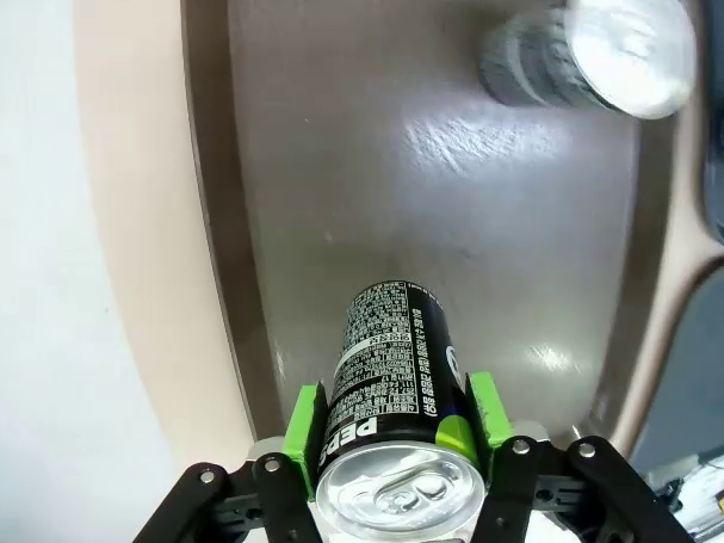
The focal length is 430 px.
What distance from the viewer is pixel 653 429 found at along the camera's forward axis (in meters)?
0.335

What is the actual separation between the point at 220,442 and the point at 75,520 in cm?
30.4

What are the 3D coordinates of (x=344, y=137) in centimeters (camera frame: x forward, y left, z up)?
(23.1, 1.0, 7.4)

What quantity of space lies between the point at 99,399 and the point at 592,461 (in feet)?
1.178

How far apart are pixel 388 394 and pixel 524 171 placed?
17.8 cm

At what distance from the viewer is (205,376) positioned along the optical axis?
0.969 ft

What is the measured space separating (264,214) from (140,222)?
8.3cm

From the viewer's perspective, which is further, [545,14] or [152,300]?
[152,300]

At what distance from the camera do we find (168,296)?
269 mm

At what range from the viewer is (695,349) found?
0.982ft

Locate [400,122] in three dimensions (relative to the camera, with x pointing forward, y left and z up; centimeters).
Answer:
(22.8, -2.1, 8.2)

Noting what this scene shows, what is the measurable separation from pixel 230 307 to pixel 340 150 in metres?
0.112

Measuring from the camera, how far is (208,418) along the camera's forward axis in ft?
1.022

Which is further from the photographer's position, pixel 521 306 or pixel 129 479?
pixel 129 479

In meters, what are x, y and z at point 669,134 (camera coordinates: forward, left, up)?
(0.212, -0.191, 0.088)

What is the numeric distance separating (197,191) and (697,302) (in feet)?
1.256

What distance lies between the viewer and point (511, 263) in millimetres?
262

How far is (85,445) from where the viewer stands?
1.084 feet

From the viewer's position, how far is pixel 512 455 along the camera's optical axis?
0.094m

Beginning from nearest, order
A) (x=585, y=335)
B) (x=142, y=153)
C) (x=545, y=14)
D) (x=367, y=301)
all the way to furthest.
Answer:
(x=545, y=14)
(x=367, y=301)
(x=142, y=153)
(x=585, y=335)

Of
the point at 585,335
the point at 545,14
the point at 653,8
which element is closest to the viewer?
the point at 653,8

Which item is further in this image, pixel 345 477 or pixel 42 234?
pixel 42 234

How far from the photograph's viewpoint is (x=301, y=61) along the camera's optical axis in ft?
0.700
